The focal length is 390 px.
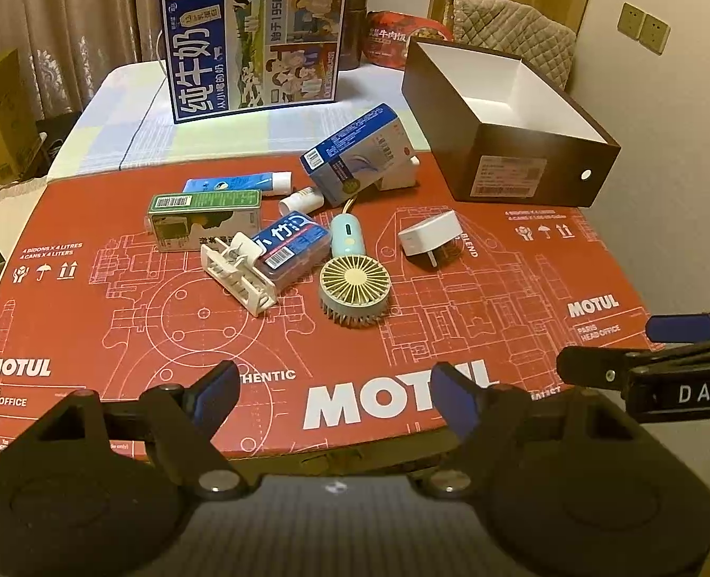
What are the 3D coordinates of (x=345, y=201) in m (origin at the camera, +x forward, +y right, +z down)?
(0.459, -0.011, -0.103)

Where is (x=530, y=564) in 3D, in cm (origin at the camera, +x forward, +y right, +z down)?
(4.1, 2.5, 3.9)

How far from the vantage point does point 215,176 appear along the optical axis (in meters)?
0.475

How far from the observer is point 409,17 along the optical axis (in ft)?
2.268

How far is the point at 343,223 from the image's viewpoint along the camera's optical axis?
1.308 feet

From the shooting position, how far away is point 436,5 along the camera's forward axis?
29.67 inches

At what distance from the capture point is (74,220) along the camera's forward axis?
0.399 meters

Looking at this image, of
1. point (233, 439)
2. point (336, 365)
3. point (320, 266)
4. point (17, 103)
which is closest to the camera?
point (233, 439)

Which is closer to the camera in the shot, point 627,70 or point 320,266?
point 320,266

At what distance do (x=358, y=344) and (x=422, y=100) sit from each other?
1.439ft

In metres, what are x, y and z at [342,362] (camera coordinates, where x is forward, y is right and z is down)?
(0.334, -0.011, 0.063)

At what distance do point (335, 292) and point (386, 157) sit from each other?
0.608 feet

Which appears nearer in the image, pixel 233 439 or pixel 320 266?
pixel 233 439

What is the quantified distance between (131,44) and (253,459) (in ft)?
5.665

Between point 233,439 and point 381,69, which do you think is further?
point 381,69

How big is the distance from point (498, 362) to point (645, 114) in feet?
2.929

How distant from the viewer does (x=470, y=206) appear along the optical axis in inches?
19.41

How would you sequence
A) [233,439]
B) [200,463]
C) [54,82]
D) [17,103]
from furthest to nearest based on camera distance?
[54,82] > [17,103] > [233,439] > [200,463]

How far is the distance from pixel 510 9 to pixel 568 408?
3.381 ft

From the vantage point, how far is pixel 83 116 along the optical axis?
54.7cm

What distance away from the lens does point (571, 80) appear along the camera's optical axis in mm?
948

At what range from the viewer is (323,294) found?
13.48 inches

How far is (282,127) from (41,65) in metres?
1.577
